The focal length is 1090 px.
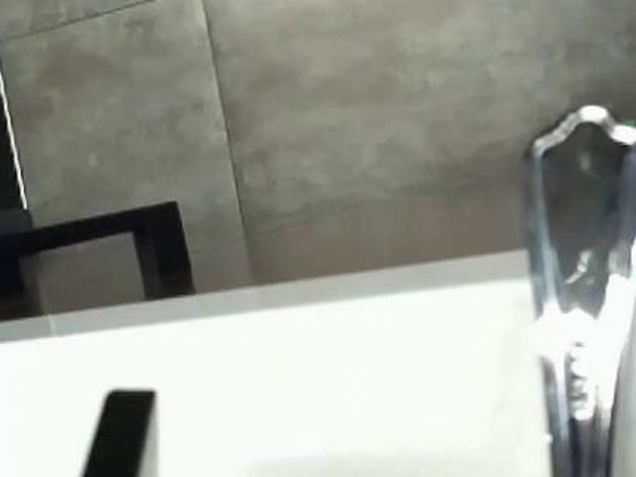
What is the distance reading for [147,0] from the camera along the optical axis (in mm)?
1206

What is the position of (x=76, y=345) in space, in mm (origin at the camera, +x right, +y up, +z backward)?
(-47, -21, -207)

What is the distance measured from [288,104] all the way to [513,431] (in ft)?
3.27

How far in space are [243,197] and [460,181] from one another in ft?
0.79

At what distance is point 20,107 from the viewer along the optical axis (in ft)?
4.23

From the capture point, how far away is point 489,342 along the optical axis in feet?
0.58

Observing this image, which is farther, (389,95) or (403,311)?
(389,95)

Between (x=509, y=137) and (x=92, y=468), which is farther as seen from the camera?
(x=509, y=137)

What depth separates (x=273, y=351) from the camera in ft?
0.63

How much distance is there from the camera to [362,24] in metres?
1.12

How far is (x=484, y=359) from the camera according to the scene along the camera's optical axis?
0.585 ft

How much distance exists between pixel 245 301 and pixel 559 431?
65 mm

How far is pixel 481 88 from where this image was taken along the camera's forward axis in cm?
107.8

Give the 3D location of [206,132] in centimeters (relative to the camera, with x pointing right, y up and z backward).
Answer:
(-12.4, 11.6, -119.9)

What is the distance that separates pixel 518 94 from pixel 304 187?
241mm

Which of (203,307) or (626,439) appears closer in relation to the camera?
(626,439)

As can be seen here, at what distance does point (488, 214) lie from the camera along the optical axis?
3.583 ft

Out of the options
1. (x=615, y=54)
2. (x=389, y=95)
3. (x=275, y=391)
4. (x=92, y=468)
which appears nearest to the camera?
(x=92, y=468)

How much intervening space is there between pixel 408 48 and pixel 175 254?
60.4 cm

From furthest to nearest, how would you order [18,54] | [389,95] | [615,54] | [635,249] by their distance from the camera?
[18,54] > [389,95] > [615,54] > [635,249]

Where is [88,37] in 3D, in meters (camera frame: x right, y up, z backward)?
(-0.263, 0.228, -1.241)

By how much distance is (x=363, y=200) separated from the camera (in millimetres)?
1140

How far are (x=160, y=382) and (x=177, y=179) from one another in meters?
1.03
